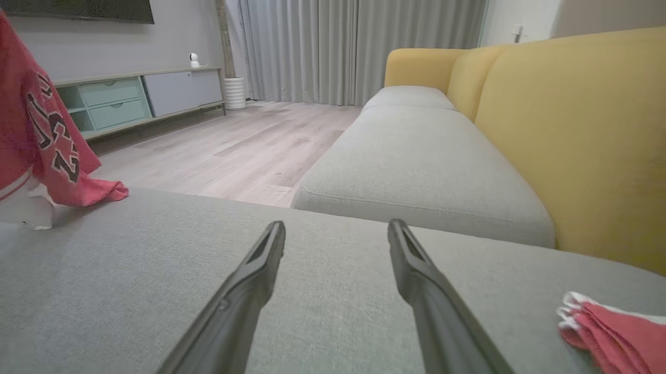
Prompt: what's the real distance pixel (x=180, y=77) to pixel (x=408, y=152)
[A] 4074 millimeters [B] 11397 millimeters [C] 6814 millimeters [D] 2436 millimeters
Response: [D]

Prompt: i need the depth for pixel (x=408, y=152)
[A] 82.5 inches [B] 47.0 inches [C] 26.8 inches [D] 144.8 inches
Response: [C]

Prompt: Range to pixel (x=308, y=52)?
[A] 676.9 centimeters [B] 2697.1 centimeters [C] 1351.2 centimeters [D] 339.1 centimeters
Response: [D]

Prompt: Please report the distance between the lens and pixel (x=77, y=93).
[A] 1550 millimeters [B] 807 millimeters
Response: [A]

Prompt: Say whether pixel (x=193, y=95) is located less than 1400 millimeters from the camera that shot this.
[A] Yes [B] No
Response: [B]

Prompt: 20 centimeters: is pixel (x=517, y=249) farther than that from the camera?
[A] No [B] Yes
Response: [B]

